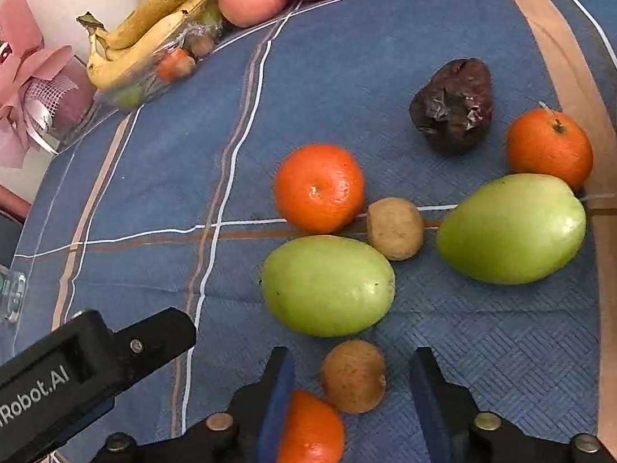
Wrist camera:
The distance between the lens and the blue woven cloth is 0.109 metres.
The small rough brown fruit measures 0.023 metres across.
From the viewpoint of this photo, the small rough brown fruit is 0.113 metres away.
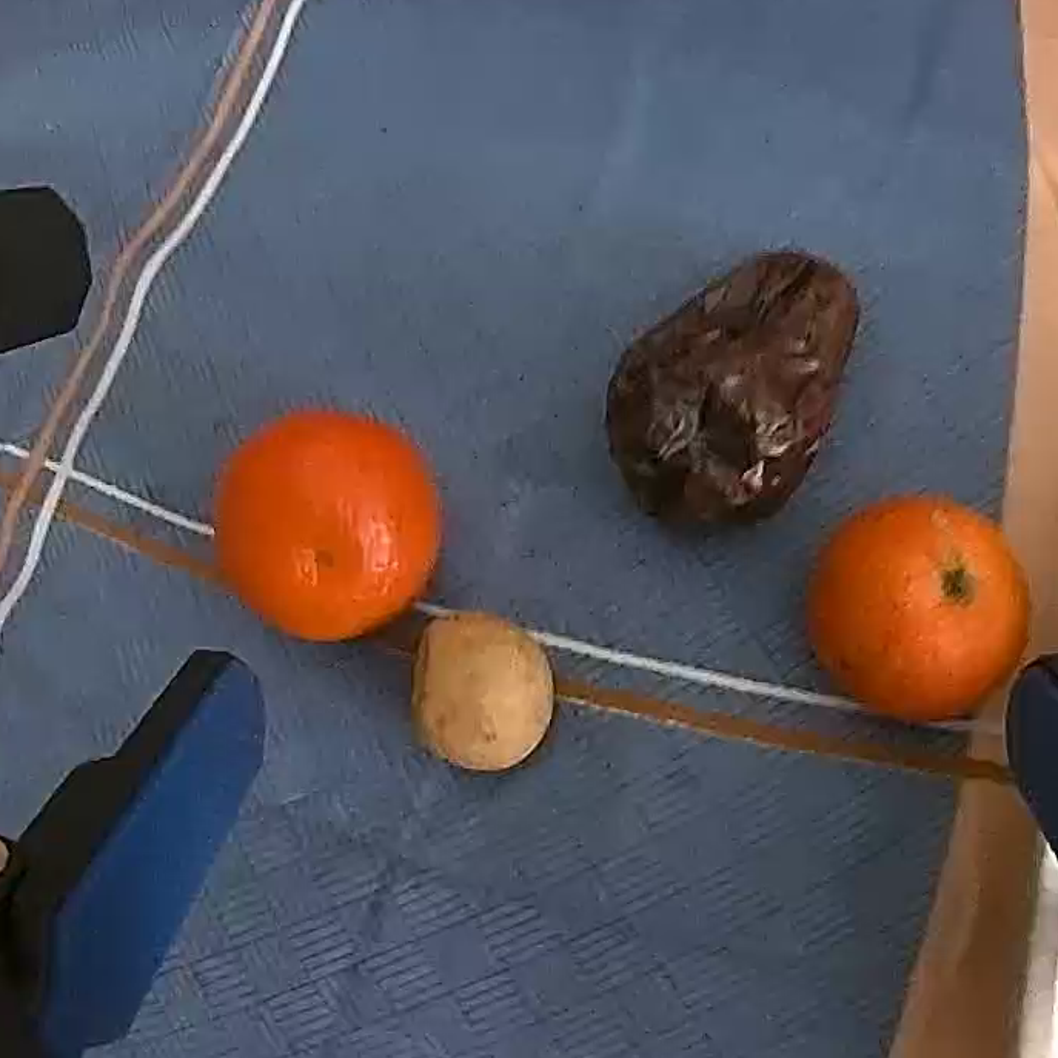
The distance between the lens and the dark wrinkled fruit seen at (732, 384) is 0.149 metres.
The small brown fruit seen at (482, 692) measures 0.023 metres across.
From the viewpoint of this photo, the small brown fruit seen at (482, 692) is 0.138 metres away.
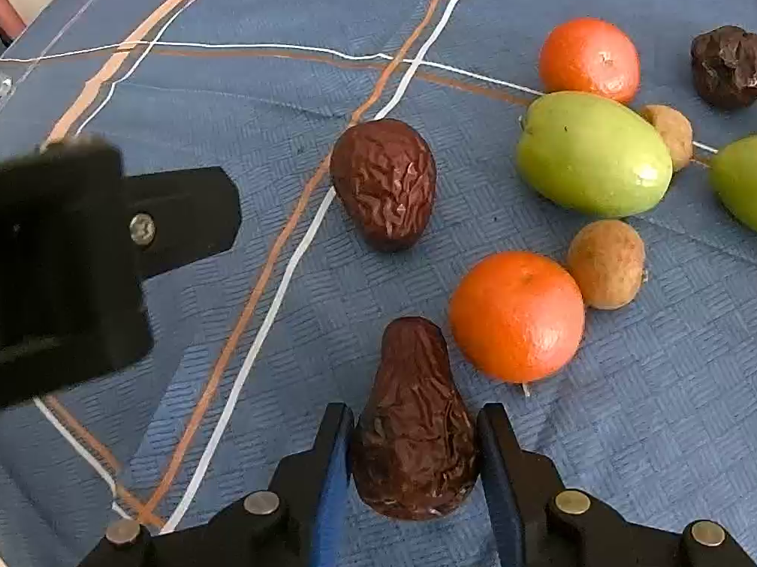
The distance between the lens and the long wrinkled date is 0.099 metres.
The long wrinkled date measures 0.027 metres across.
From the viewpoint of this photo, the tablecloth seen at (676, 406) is 0.117 metres away.
